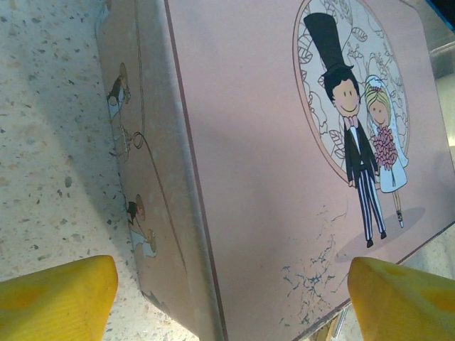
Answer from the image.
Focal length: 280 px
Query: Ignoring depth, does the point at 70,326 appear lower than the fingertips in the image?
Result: Yes.
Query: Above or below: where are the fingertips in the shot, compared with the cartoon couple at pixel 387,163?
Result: In the shot, the fingertips are below the cartoon couple at pixel 387,163.
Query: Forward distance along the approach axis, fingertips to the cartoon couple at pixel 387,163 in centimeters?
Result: 8.0 cm or so.
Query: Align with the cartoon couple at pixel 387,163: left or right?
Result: Pretty sure it's right.
